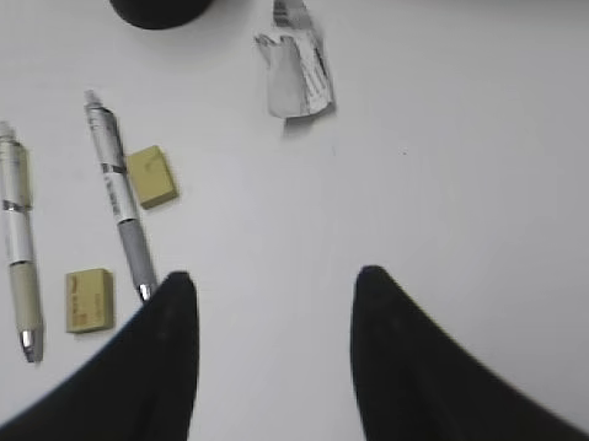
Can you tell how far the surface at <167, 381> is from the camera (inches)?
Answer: About 3.5 in.
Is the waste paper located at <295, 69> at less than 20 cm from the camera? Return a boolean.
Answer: False
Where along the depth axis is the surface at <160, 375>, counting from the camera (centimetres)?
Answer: About 8.4 cm.
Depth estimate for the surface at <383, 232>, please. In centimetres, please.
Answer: About 32.3 cm.
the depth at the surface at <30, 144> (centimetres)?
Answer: About 35.5 cm.
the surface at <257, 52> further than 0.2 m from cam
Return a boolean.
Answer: True
